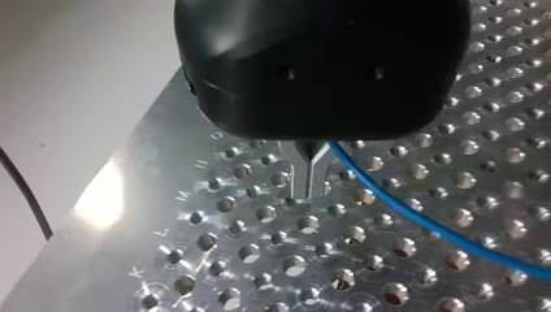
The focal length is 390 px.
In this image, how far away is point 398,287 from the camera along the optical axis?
15.2 centimetres

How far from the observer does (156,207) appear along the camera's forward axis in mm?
186

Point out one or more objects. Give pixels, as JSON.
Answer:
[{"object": "thin blue cable", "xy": [422, 221]}]

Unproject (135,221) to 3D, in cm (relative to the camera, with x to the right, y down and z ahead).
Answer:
(-6.6, 2.5, 18.2)

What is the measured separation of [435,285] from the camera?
0.151 m

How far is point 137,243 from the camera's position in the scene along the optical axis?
17.6 centimetres

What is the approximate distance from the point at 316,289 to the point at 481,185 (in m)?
0.087

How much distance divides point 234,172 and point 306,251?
56mm

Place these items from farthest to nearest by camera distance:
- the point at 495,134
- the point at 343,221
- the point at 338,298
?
the point at 495,134
the point at 343,221
the point at 338,298

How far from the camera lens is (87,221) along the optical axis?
7.27 inches

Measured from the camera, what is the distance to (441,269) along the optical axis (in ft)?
0.506

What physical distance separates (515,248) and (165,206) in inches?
5.92

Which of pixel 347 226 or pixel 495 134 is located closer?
pixel 347 226

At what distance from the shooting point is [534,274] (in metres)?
0.146

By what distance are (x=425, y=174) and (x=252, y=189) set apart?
0.081m

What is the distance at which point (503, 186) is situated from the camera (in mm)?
174

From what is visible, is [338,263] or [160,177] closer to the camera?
[338,263]

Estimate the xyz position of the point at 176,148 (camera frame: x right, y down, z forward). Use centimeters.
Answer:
(-5.5, -1.0, 20.9)
